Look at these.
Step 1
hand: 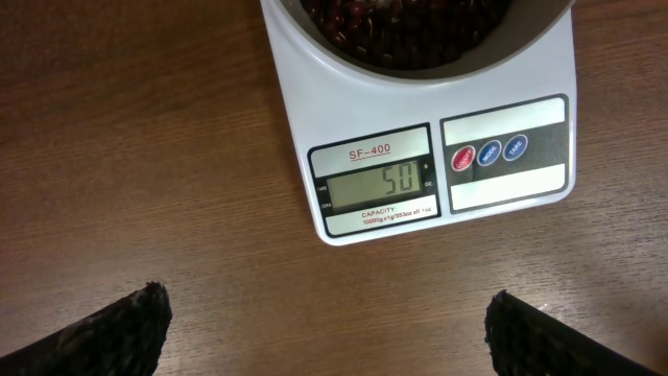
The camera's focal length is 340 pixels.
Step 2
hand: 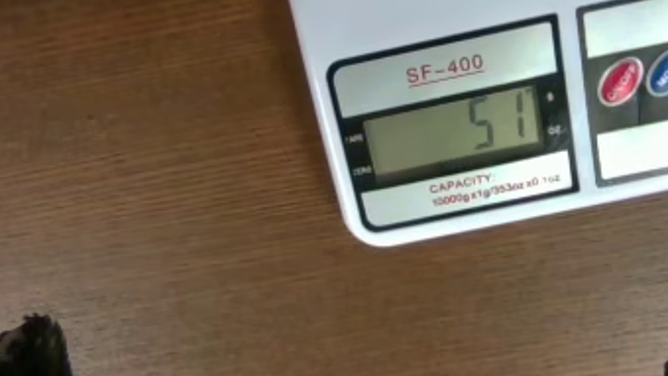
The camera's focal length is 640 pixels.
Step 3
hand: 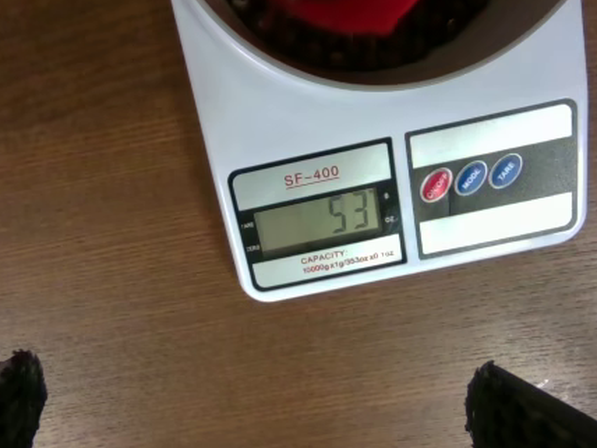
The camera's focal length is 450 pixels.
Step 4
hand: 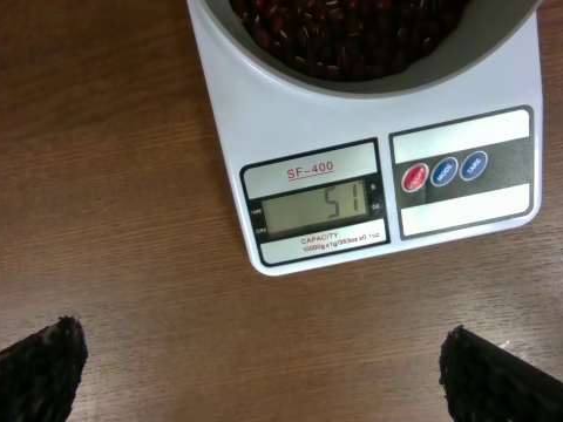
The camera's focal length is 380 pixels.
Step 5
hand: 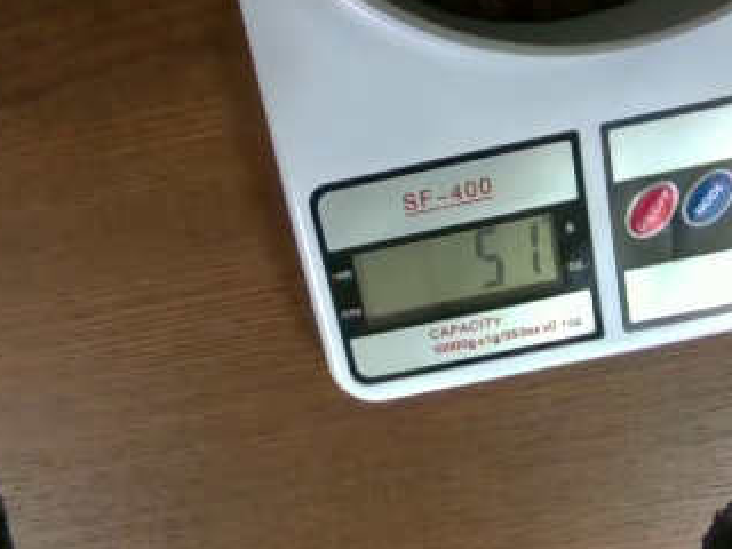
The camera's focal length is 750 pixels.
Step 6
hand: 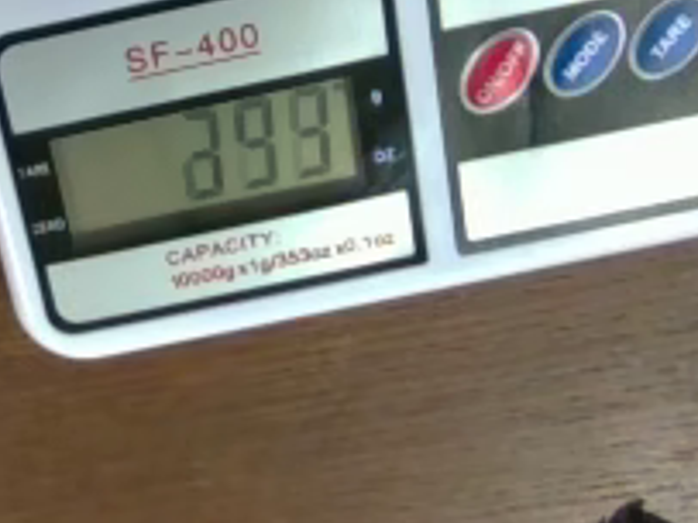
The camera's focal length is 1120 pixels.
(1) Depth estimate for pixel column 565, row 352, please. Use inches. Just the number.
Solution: 9.3
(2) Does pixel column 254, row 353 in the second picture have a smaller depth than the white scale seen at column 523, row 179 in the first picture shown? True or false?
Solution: False
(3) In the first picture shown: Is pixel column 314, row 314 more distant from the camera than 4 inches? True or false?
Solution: True
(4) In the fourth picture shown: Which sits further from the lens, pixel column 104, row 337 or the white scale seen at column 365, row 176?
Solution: pixel column 104, row 337
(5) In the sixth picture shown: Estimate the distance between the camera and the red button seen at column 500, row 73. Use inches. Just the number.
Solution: 7.8
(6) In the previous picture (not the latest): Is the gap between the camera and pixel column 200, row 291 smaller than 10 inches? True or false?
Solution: True
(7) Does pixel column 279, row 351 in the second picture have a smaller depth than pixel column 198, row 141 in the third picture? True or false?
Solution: False
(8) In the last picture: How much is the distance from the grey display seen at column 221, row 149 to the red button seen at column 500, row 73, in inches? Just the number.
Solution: 1.9
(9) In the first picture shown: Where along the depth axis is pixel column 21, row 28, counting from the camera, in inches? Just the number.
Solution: 7.9
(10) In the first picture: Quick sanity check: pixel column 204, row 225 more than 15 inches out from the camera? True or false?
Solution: False
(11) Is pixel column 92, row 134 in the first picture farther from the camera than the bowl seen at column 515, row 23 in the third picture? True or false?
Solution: True
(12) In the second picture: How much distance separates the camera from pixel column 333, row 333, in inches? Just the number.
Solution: 9.1
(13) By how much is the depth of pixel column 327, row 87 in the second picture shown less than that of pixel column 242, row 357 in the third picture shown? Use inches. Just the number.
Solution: 1.4
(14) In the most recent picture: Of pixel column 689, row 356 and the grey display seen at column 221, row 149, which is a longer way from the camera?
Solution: pixel column 689, row 356
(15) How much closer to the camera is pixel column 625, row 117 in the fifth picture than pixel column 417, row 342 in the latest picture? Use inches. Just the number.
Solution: 1.9
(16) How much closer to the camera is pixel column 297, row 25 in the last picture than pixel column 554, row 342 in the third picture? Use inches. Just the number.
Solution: 1.7
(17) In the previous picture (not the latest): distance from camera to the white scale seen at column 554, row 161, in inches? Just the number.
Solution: 7.3
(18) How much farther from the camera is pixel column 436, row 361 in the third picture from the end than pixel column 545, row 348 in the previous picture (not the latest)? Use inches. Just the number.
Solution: 1.2
